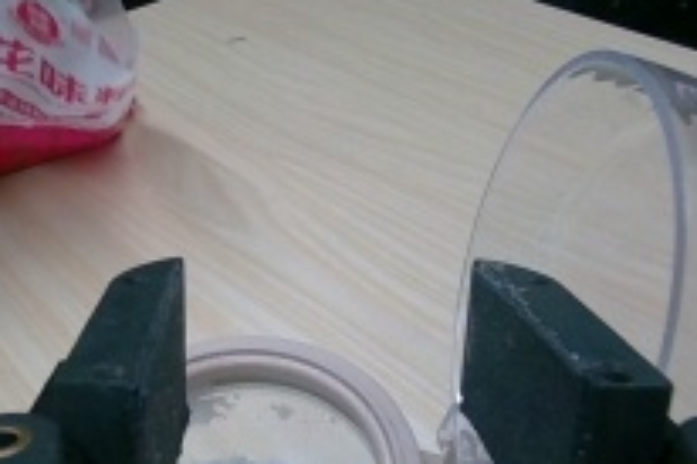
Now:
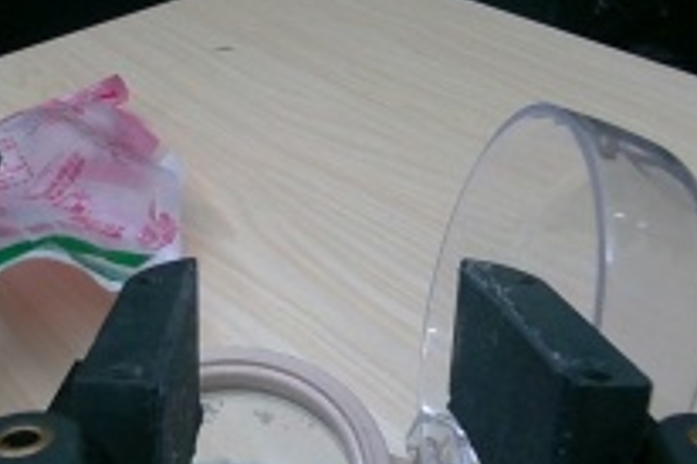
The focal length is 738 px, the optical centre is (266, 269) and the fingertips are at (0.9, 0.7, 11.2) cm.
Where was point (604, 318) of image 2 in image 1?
[684, 288]
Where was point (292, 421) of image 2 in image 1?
[313, 416]
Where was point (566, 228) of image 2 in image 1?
[629, 191]
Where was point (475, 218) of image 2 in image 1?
[511, 195]
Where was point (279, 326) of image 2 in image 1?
[295, 318]
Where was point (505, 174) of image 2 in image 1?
[548, 139]
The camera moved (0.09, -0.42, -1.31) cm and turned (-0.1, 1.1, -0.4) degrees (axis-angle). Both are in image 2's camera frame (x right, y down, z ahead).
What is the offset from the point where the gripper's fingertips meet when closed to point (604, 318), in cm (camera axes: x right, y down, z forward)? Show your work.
Match in image 1: (684, 288)
Lens distortion: small
Without the rotation = (684, 288) rotated by (0.1, -1.1, 0.4) degrees = (665, 289)
Shift in x = 665 − 604 = 61 px
Pixels from centre = 665 − 266 = 399 px
Depth = (focal length × move right − pixels from centre × move ahead) / shift = (738 × 0.09 − 399 × (-1.31)) / 61 = (66.42 − (-522.69)) / 61 = 589.11 / 61 = 9.7 cm
Right of the camera = (x − centre x) × depth / focal length = (604 − 266) × 9.7 / 738 = 4.4 cm
Down from the camera = (y − centre y) × depth / focal length = (318 − 269) × 9.7 / 738 = 0.6 cm
From the fingertips = (right, down, depth) − fingertips = (4.4, 0.6, 9.7) − (0.9, 0.7, 11.2) = (3.5, -0.1, -1.5) cm
Would the fingertips close on that exact spot? maybe
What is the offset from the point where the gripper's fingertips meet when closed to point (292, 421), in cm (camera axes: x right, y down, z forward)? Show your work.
Match in image 1: (313, 416)
Lens distortion: small
Without the rotation = (313, 416) rotated by (0.1, -1.1, 0.4) degrees = (298, 415)
Shift in x = 298 − 292 = 6 px, too small to triangulate
Depth by eye ≈ 19.3 cm
Right of the camera = (x − centre x) × depth / focal length = (292 − 266) × 19.3 / 738 = 0.7 cm
Down from the camera = (y − centre y) × depth / focal length = (421 − 269) × 19.3 / 738 = 4.0 cm
From the fingertips = (right, down, depth) − fingertips = (0.7, 4.0, 19.3) − (0.9, 0.7, 11.2) = (-0.2, 3.3, 8.1) cm
Would the fingertips close on that exact spot? no
